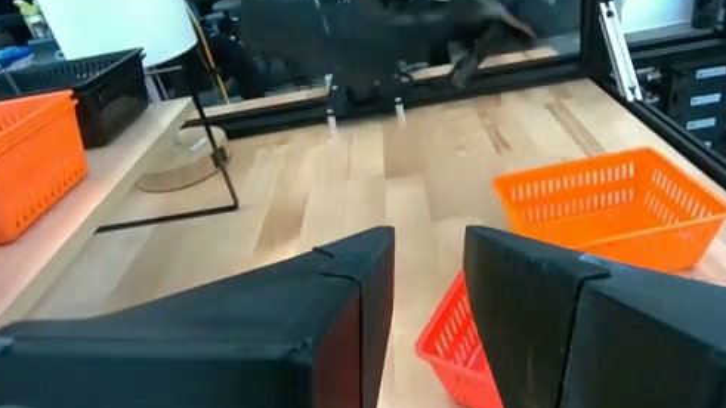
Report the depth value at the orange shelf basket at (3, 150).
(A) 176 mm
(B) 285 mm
B

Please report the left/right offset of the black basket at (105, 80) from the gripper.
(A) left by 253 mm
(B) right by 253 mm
A

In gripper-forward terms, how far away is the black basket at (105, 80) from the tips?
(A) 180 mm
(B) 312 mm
B

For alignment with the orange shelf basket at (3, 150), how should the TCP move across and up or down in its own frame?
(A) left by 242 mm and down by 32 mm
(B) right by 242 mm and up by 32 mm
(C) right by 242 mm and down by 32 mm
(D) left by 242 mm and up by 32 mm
A

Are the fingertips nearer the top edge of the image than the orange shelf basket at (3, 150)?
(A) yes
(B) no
B

